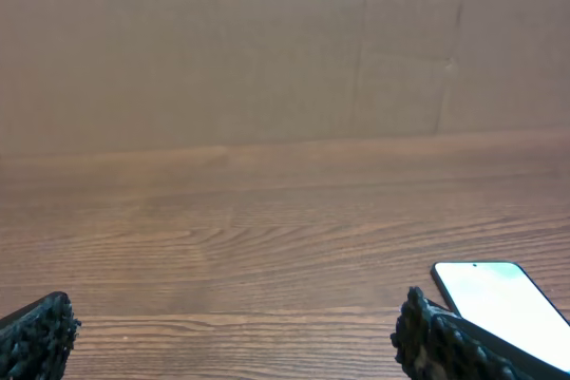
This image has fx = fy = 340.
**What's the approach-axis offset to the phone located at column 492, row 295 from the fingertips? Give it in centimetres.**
approx. 14.5 cm

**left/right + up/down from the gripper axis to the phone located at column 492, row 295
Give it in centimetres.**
20.9 cm right; 13.0 cm down

